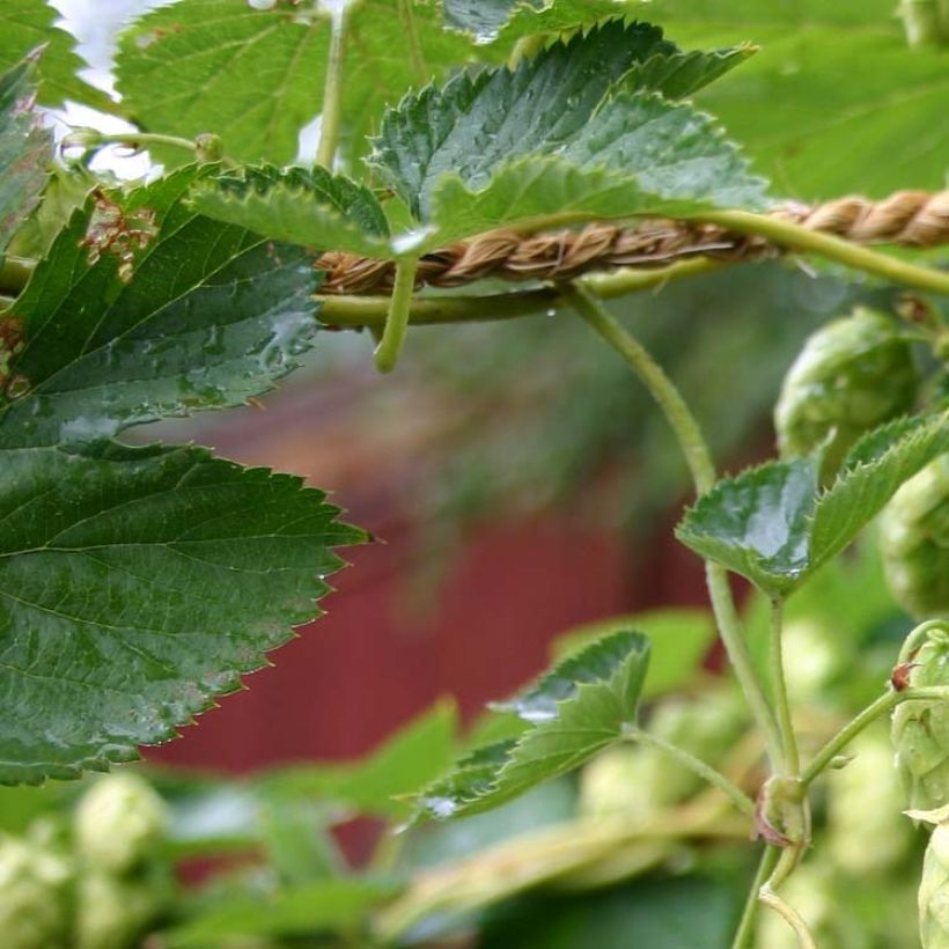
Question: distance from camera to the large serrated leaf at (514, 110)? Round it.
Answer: 0.35 meters

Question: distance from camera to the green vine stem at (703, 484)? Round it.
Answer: 0.39 meters

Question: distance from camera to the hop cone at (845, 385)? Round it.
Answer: 0.43 meters

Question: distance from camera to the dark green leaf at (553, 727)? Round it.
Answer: 0.36 meters

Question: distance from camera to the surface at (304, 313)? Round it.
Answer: 0.34 meters

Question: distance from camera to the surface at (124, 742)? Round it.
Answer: 0.34 meters

